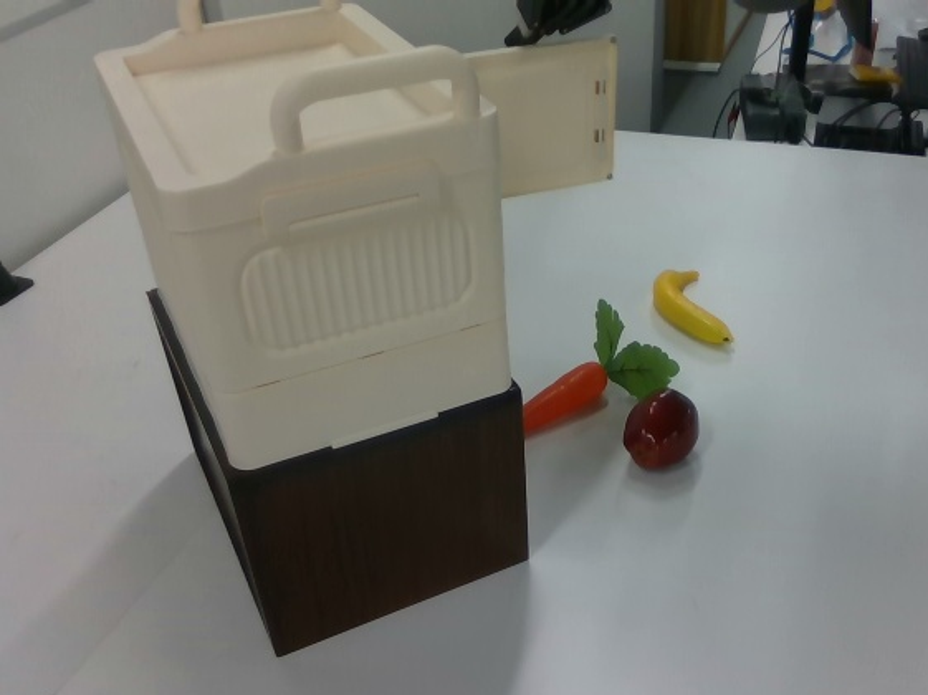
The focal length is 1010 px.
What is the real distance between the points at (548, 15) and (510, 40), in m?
0.05
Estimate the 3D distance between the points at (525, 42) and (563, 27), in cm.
4.2
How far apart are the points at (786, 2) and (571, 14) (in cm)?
24.8
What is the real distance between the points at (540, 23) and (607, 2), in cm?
8.0
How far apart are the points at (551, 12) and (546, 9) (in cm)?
0.7
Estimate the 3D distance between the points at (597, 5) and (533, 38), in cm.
7.3
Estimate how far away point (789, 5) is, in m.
0.83
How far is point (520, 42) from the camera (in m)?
1.03
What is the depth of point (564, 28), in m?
1.03
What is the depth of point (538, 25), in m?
1.00
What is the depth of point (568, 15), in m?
1.00
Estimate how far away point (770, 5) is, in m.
0.83
